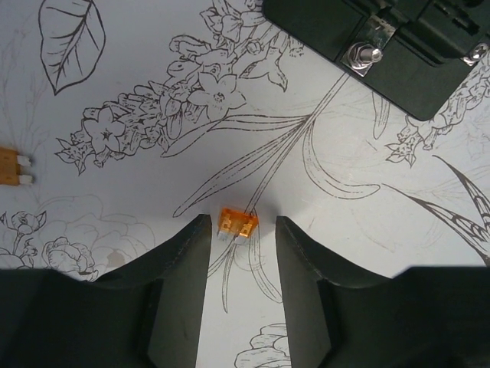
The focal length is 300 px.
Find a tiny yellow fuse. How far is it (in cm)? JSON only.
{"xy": [235, 224], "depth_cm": 15.4}
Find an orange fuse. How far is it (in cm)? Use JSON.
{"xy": [12, 162], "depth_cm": 14.0}
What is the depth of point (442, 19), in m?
0.099
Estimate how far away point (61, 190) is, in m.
0.148
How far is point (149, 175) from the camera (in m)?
0.145
